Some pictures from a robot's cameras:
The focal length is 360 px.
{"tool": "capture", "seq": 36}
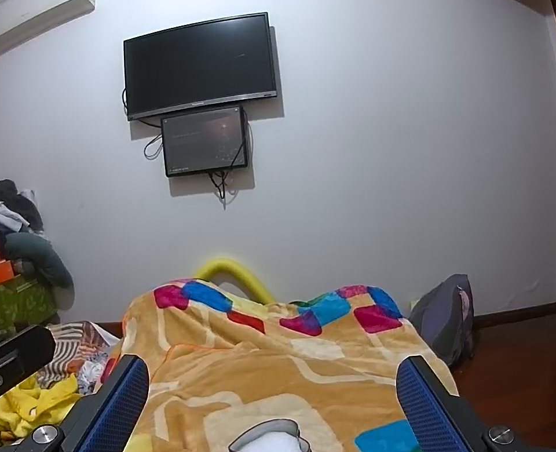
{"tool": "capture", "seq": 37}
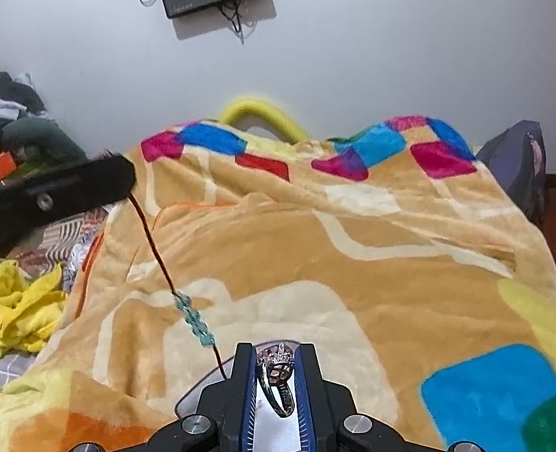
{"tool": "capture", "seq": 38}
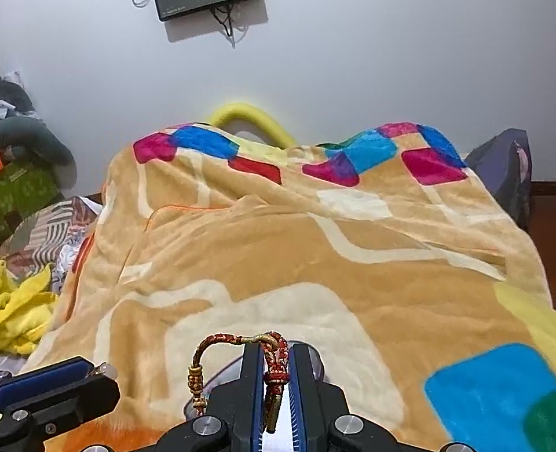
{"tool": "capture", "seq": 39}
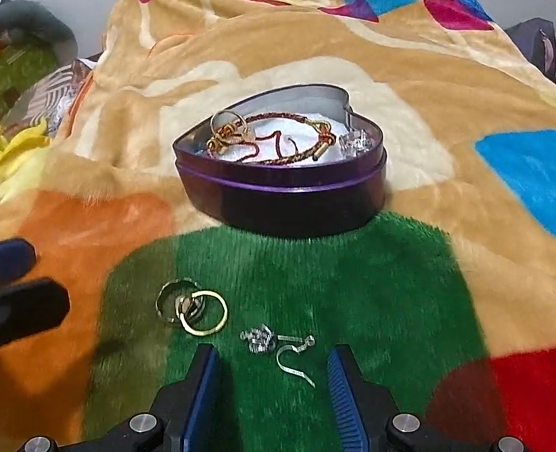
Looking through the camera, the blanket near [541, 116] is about 0.6 feet away.
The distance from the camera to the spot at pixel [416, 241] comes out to 0.4 feet.
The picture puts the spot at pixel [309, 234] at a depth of 0.5 feet.
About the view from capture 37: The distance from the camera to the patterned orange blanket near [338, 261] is 1.1 feet.
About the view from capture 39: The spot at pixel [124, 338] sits 0.4 feet from the camera.
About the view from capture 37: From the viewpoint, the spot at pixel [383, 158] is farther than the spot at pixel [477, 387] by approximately 1.6 feet.
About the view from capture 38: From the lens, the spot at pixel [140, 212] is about 2.0 feet away.
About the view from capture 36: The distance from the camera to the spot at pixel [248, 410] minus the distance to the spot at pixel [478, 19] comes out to -3.4 feet.
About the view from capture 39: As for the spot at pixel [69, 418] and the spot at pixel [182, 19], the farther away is the spot at pixel [182, 19].
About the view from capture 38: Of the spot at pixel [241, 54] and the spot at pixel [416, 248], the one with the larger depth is the spot at pixel [241, 54].
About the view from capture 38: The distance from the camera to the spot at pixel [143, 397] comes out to 0.8 feet.
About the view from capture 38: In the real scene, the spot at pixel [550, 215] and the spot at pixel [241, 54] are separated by 5.1 feet, point to point.
